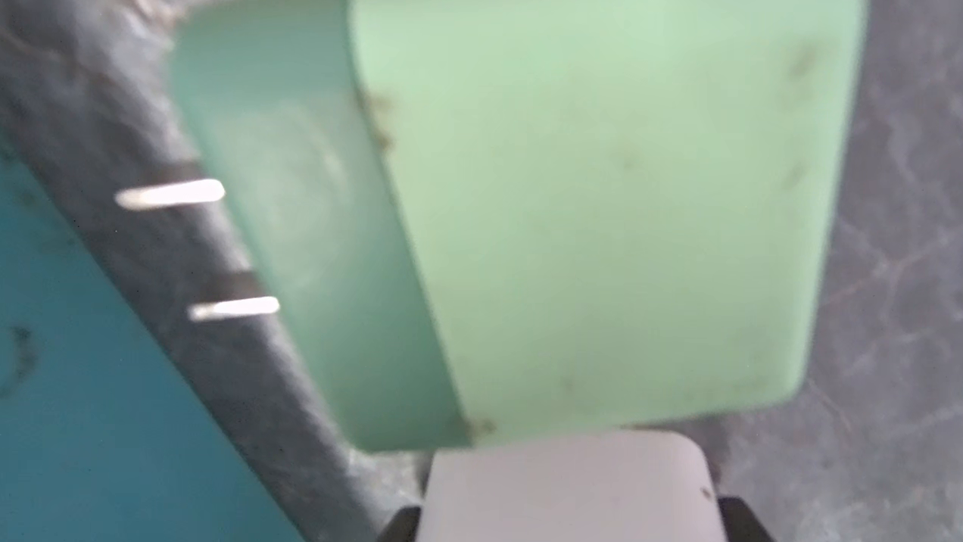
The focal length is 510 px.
What's the left-right separation from the fingertips to the green adapter at pixel (596, 188) in millimetres? 3 to the right
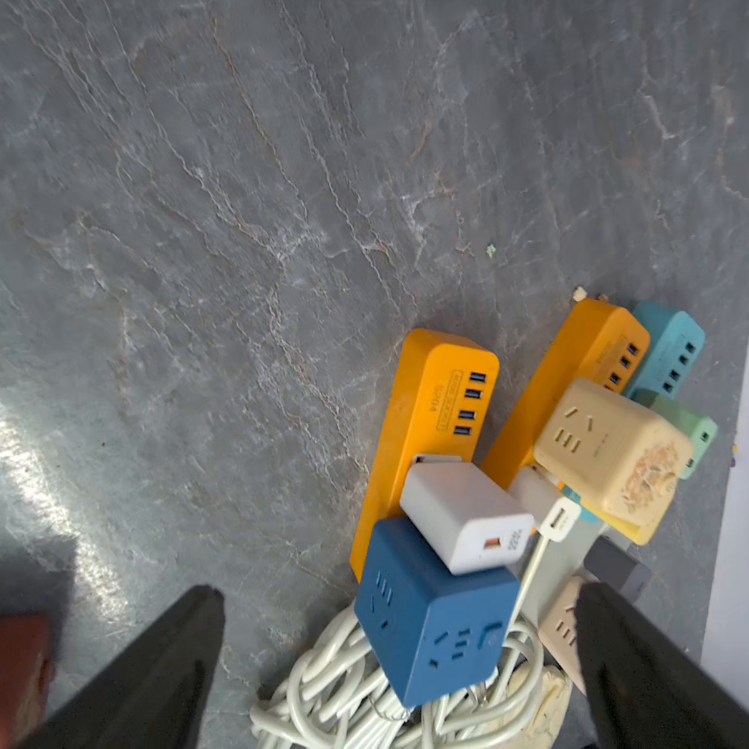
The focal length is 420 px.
What's the left-right separation from the fingertips to the white charger at pixel (465, 518) in millimetres? 35 to the right
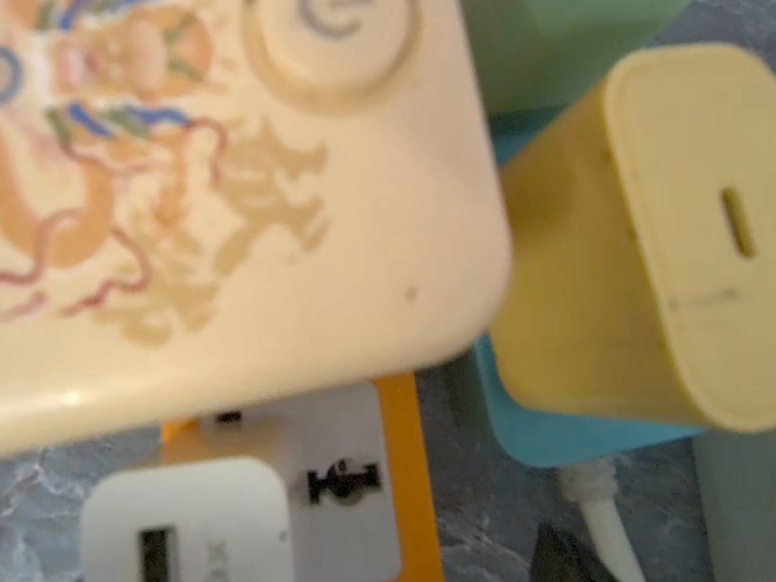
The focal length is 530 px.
What's the left-right separation from the fingertips to the yellow charger at pixel (679, 249) in millimetres? 38 to the right
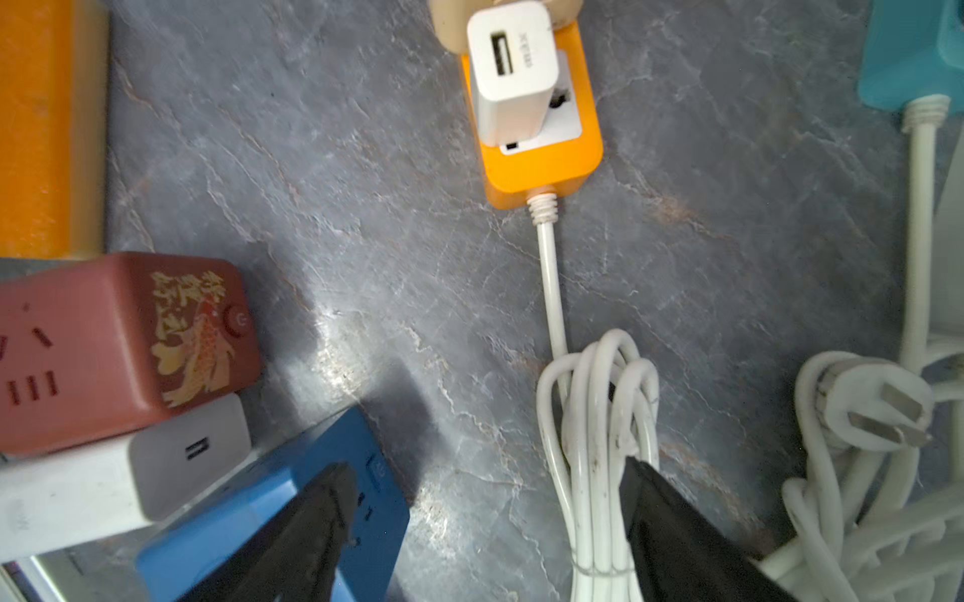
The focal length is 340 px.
What's the left-right separation from the fingertips to the blue adapter at pixel (229, 530) in millimetres? 83 to the left
